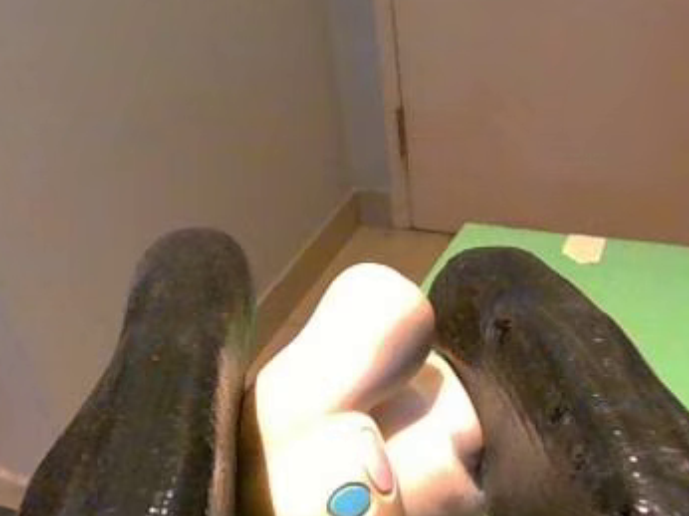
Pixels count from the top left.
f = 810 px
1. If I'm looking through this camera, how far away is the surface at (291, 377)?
about 8.6 centimeters
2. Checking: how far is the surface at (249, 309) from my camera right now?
about 8.6 centimeters
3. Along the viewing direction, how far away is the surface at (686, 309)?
about 64.5 centimeters
